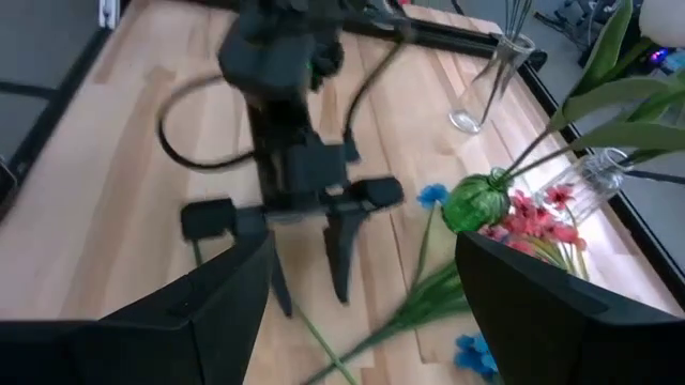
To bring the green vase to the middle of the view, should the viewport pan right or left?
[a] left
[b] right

b

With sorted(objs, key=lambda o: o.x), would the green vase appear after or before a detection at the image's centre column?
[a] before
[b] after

b

